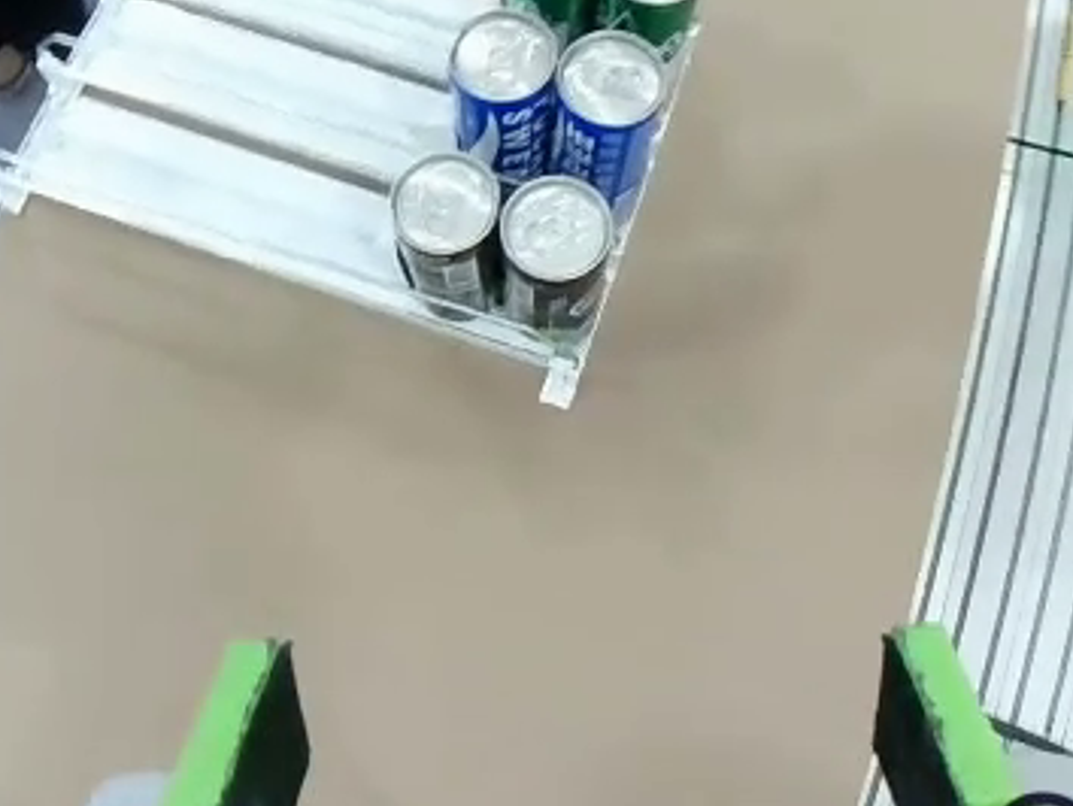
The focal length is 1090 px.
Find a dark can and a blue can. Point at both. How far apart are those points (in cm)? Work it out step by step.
Dark can: at (559, 228), depth ≈ 50.3 cm
Blue can: at (504, 62), depth ≈ 50.7 cm
Offset in the image plane ≈ 8.4 cm
Depth offset = 50.7 − 50.3 = 0.4 cm
Distance = √(offset in the image plane² + depth offset²) = √(8.4² + 0.4²) = 8.4 cm
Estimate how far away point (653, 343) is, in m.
0.620
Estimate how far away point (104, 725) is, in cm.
53.6
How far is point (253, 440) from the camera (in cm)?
58.8
